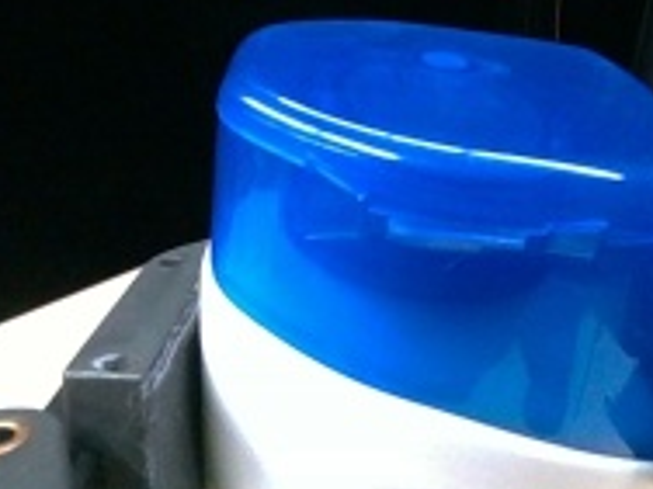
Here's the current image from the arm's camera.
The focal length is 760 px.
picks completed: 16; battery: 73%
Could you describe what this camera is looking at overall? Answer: A white container with a shiny, translucent blue flip-top cap fills most of the view, seen close up. A dark grey gripper part is beside it on the left, with a pale surface behind that. The background at the top is black.
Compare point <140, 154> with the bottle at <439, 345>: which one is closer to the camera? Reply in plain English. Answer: Of the bottle at <439, 345> and point <140, 154>, the one nearer the lens is the bottle at <439, 345>.
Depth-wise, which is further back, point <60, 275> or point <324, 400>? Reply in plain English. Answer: Of point <60, 275> and point <324, 400>, the more distant from the viewpoint is point <60, 275>.
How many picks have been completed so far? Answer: So far, 16 picks have been completed.
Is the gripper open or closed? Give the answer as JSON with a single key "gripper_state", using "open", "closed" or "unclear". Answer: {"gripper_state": "unclear"}
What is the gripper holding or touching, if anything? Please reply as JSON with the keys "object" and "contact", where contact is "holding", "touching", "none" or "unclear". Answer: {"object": "white bottle with a blue cap", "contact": "unclear"}
